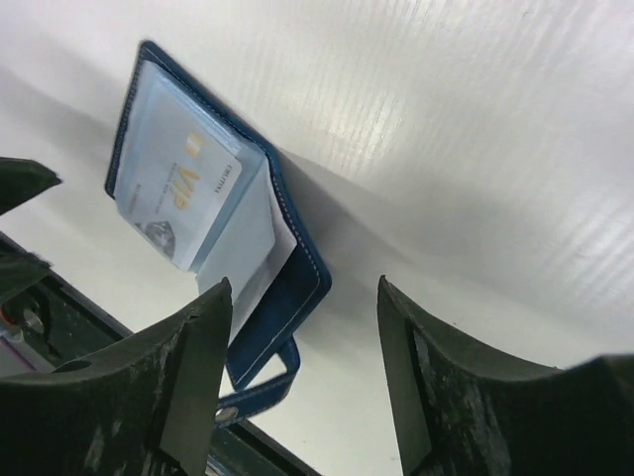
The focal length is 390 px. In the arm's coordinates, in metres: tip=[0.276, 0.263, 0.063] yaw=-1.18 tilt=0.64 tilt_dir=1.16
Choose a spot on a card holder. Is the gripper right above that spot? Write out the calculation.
Card holder: pixel (302, 283)
Going straight down, the gripper lands at: (311, 284)
Gap right in the picture: about -0.004 m
Gap up in the picture: about -0.002 m
Picture right, in the arm's axes = (cos(yaw), sin(yaw)) = (cos(-1.18), sin(-1.18)) = (0.381, -0.925)
Picture up, in the arm's axes = (-sin(yaw), cos(yaw)) = (0.925, 0.381)
Move = gap right * picture right + gap up * picture up = -0.004 * (0.381, -0.925) + (-0.002) * (0.925, 0.381) = (-0.003, 0.003) m
New position = tip + move = (0.276, 0.263) + (-0.003, 0.003) = (0.273, 0.266) m
Distance to move = sqrt((-0.003)^2 + 0.003^2) = 0.004 m
Lined up (within 0.02 m)? 0.004 < 0.02, so yes
